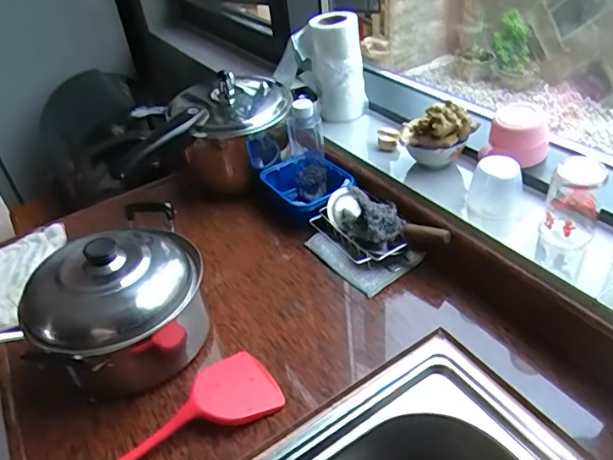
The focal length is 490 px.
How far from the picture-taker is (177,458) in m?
0.54

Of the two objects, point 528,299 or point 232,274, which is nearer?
point 528,299

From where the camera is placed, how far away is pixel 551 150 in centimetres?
70.8

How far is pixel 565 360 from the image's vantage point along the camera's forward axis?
598 millimetres

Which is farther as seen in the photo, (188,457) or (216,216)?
(216,216)

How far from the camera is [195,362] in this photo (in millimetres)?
630

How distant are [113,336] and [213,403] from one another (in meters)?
0.13

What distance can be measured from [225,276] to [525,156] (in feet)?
1.53

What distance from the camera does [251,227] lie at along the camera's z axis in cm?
82.5

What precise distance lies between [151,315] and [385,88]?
0.71 metres

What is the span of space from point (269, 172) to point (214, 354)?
0.36 meters

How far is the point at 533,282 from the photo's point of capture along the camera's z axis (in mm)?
587

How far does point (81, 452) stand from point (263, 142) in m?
0.57

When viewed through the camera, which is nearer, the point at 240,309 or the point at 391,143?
the point at 240,309

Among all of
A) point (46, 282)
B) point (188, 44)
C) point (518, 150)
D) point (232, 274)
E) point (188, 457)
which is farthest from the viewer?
point (188, 44)

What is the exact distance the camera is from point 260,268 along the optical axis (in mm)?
765

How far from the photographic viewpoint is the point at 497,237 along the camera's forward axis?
2.248 ft

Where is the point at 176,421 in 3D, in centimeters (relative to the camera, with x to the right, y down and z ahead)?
(-14.2, 20.9, 53.8)

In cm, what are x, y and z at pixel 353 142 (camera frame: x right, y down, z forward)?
(9.1, -17.2, 96.5)

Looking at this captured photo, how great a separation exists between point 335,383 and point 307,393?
36mm

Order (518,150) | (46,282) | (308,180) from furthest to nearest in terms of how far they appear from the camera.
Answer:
(308,180) > (518,150) > (46,282)

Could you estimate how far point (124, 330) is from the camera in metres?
0.54

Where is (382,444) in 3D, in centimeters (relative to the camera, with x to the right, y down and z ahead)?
(9.2, 25.8, 59.2)
